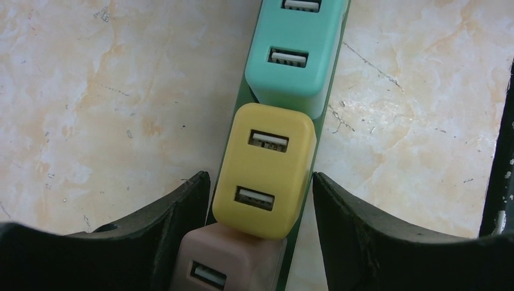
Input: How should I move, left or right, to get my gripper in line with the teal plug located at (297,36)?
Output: Confirmed: right.
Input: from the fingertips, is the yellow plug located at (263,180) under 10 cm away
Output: yes
